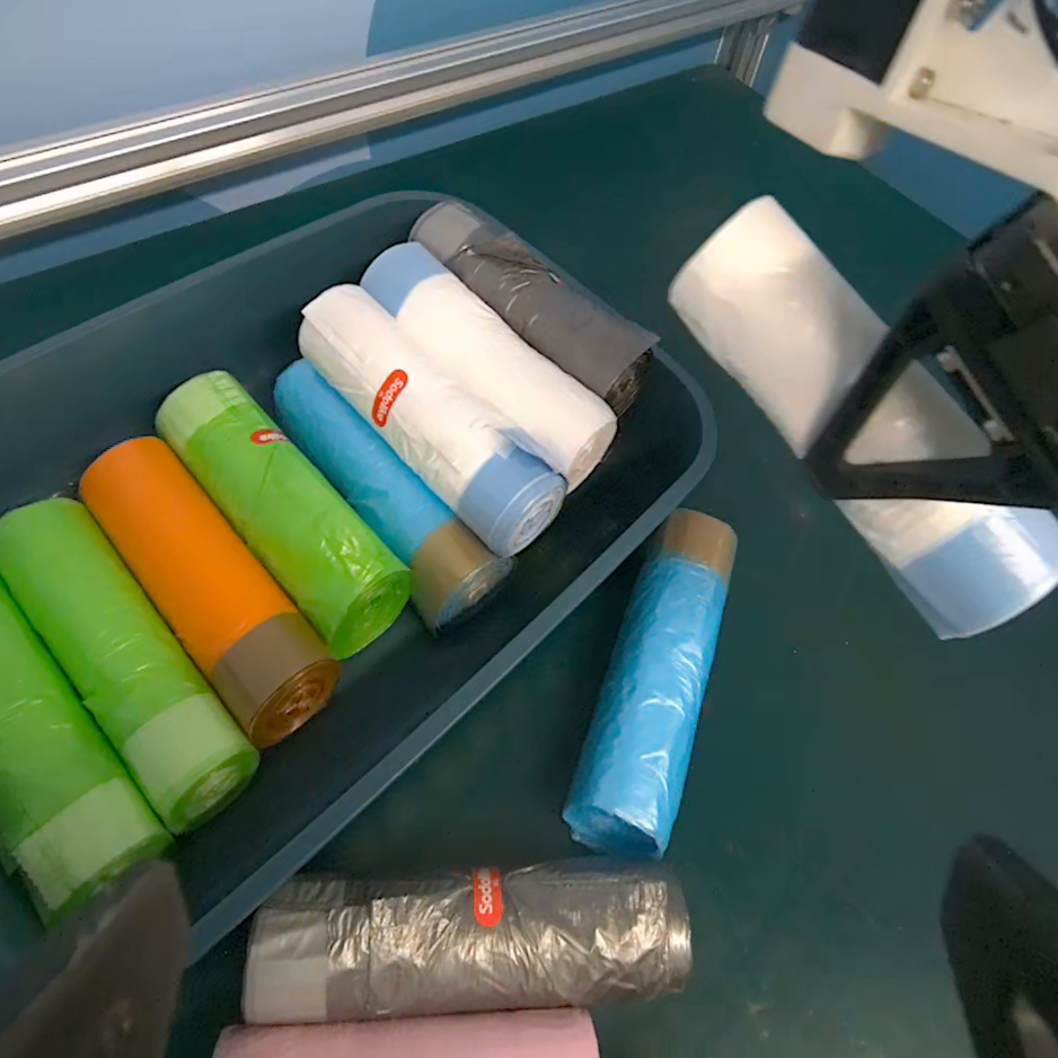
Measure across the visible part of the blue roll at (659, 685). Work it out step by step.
True size: about 4.1 cm
Opposite edges: (610, 670), (702, 699)
Size in the image = sqrt((702 - 610)^2 + (699 - 670)^2) = 96 px
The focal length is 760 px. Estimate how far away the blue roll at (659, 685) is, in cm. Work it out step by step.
Depth = focal length * true size / size in the image = 760 * 4.1 / 96 = 32.5 cm
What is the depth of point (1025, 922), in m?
0.078
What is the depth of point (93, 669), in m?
0.293
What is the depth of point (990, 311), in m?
0.184
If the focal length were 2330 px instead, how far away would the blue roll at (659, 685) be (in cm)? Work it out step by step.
Depth = focal length * true size / size in the image = 2330 * 4.1 / 96 = 99.5 cm
